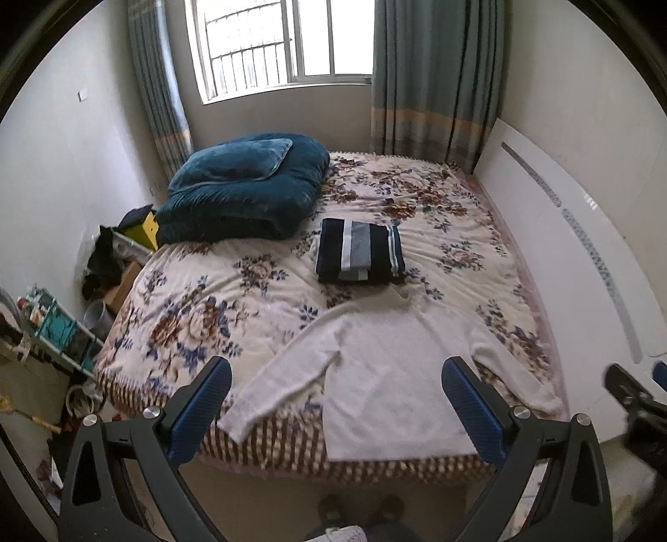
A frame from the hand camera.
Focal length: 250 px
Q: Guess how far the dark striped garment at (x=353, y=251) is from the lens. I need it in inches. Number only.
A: 33.0
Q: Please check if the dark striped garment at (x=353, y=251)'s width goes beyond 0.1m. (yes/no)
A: yes
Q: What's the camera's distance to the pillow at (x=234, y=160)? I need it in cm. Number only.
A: 107.5
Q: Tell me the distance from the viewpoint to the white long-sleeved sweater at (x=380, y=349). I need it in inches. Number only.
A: 29.0
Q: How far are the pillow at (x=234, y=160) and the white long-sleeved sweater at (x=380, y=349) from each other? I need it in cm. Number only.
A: 107.2
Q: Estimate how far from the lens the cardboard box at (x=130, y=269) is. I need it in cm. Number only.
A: 137.2
